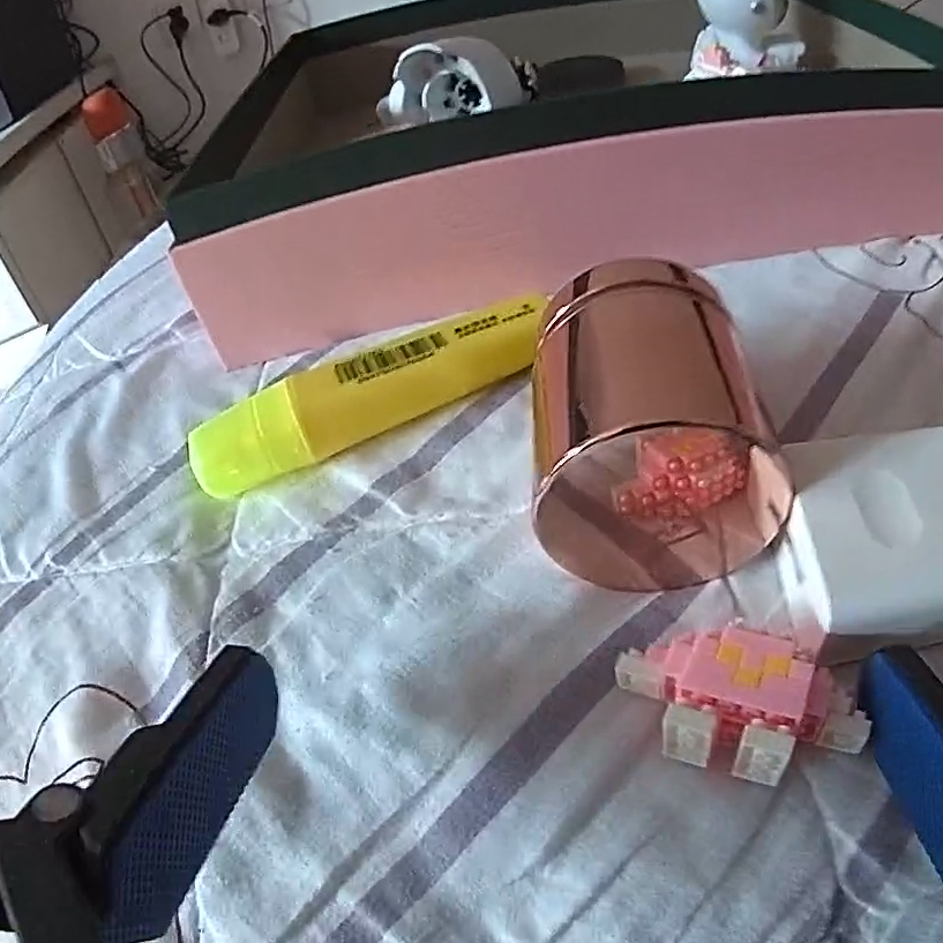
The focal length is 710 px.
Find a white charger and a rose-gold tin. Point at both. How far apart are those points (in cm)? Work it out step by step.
White charger: pixel (914, 539), depth ~ 11.2 cm
Rose-gold tin: pixel (658, 461), depth ~ 11.5 cm
Gap in the image plane ~ 4.7 cm
Depth gap = 11.5 - 11.2 = 0.3 cm
Total distance = sqrt(gap in the image plane**2 + depth gap**2) = sqrt(4.7**2 + 0.3**2) = 4.7 cm
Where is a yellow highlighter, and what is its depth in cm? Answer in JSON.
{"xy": [369, 393], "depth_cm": 16.8}
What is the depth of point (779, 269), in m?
0.21
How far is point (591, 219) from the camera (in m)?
0.20
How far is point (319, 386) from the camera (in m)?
0.17
